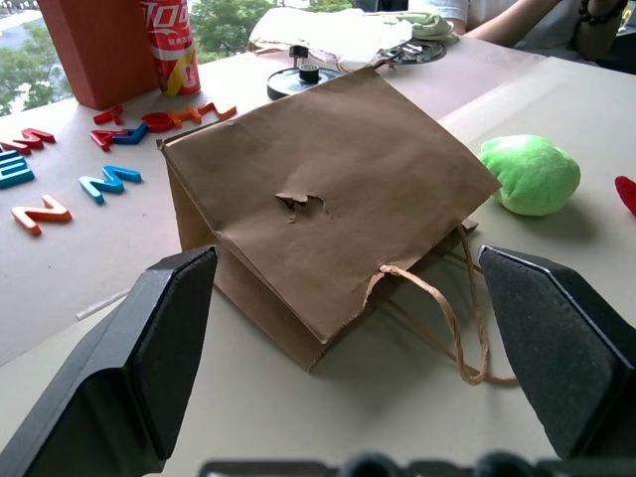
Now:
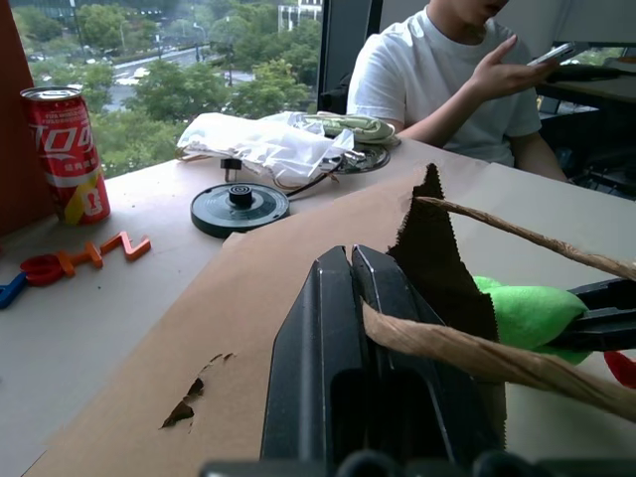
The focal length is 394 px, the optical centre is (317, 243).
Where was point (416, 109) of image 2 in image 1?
[480, 7]
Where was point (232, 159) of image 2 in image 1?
[299, 46]
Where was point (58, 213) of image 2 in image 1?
[161, 85]
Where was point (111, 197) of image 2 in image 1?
[200, 76]
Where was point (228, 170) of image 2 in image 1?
[296, 58]
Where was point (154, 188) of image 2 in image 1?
[233, 72]
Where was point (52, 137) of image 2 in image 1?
[160, 13]
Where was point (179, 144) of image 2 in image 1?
[251, 38]
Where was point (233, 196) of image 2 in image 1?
[302, 73]
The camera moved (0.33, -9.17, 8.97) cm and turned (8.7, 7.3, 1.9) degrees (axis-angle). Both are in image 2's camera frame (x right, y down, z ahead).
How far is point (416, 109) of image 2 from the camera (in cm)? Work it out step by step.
Same point in image 1: (480, 7)
Lens distortion: too large to triangulate
Depth by eye ~ 92.5 cm
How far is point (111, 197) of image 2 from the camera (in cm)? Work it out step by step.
Same point in image 1: (200, 76)
Lens distortion: small
Without the rotation = (200, 76) rotated by (-8.7, -7.3, -1.9) degrees = (146, 142)
Parallax in y = 142 - 197 = -55 px
Pixels from centre = 142 - 243 = -101 px
Depth = (focal length * move down - pixels from centre * move ahead) / parallax = (394 * (-9.17) - (-101) * 8.97) / (-55) = (-3612.98 - (-905.97)) / (-55) = -2707.01 / (-55) = 49.2 cm
